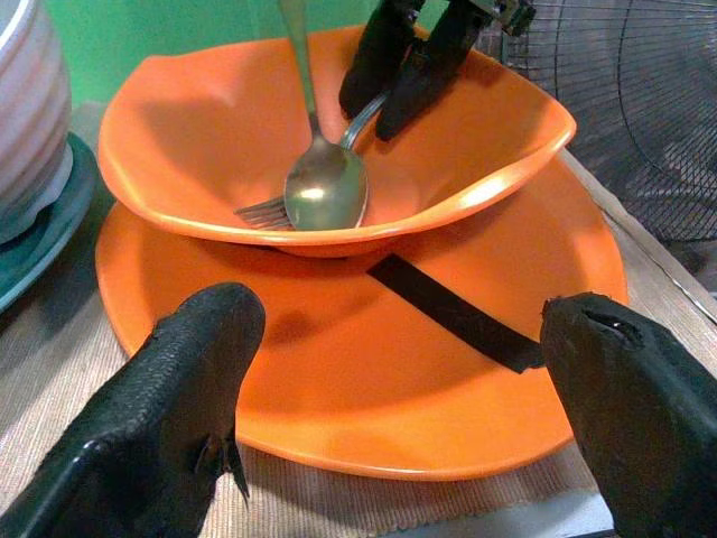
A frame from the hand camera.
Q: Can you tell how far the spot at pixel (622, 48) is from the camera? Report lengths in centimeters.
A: Somewhere near 40.7 centimeters.
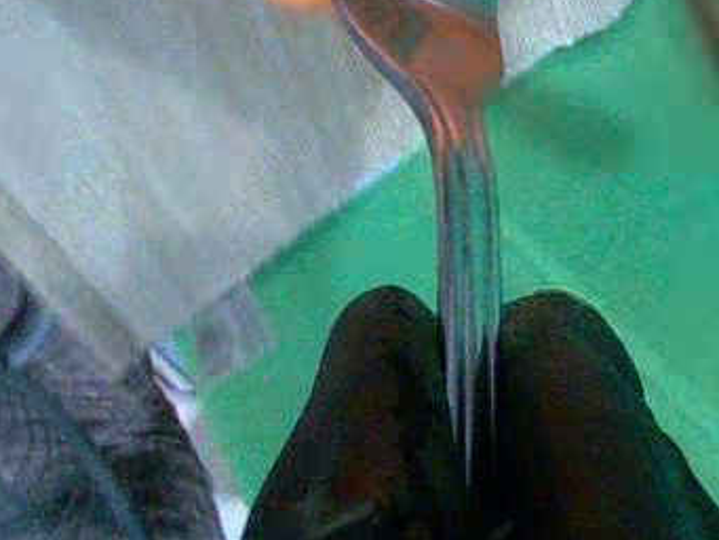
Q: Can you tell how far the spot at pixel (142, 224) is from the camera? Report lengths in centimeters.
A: Somewhere near 18.5 centimeters.
